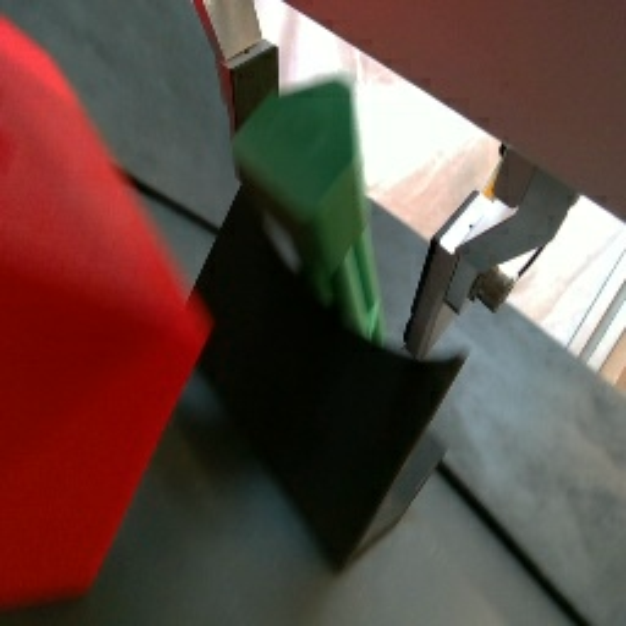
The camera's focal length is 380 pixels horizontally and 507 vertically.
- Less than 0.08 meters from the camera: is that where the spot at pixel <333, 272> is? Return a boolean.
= false
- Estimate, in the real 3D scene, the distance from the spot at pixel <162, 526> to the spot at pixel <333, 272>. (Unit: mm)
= 84
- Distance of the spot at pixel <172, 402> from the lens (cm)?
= 7.2
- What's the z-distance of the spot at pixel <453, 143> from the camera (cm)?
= 60.8
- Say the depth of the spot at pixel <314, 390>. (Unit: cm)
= 15.4
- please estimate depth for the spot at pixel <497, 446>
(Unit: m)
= 0.346
